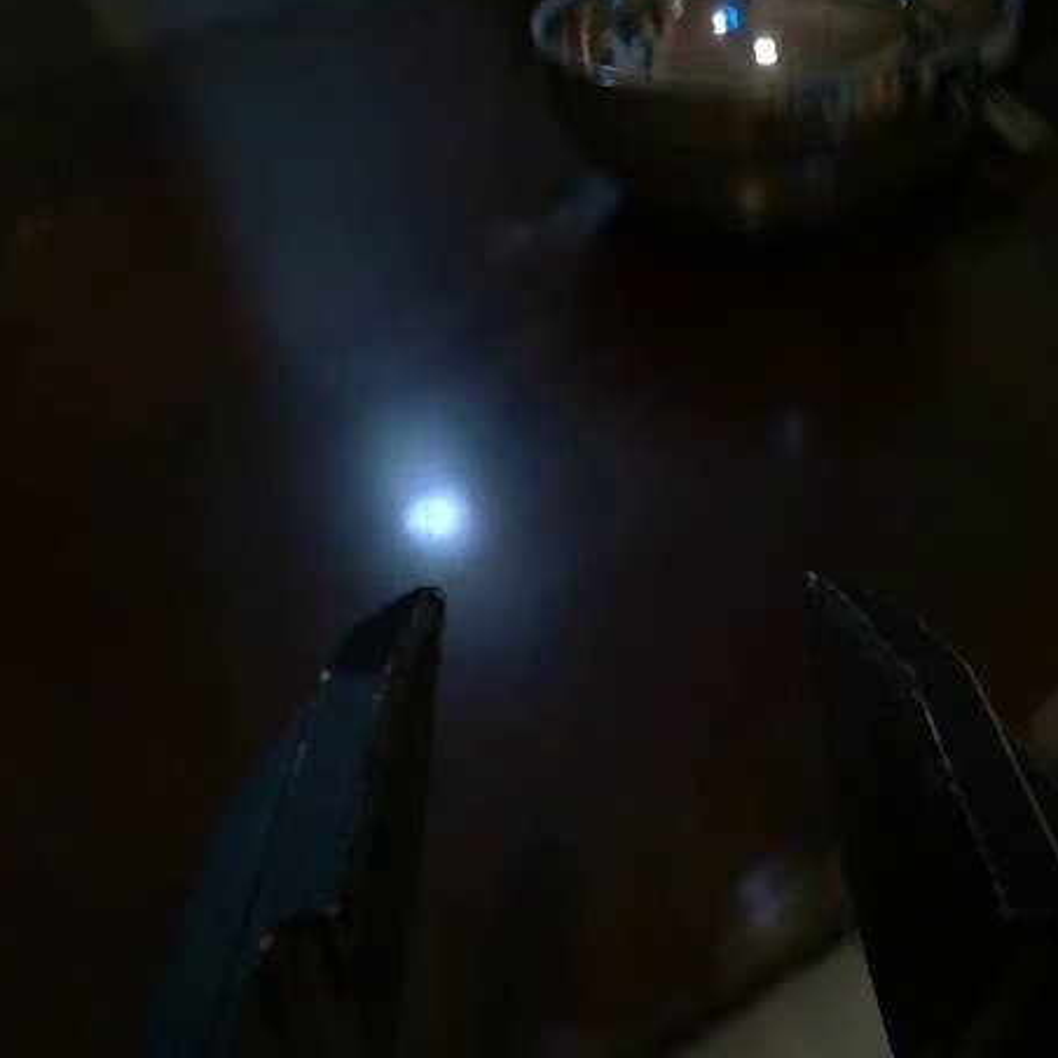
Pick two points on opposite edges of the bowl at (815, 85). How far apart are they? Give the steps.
Real size ≈ 14.0 cm
Edge pixels: (551, 85), (986, 85)
Size in the image = 986 − 551 = 435 px
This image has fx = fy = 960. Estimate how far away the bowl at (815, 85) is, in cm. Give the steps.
Depth = focal length × real size ÷ size in the image = 960 × 14.0 ÷ 435 = 30.9 cm
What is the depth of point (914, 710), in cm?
8.0
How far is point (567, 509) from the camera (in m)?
0.249
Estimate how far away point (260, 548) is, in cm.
24.9
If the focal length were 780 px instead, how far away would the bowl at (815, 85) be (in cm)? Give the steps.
Depth = focal length × real size ÷ size in the image = 780 × 14.0 ÷ 435 = 25.1 cm
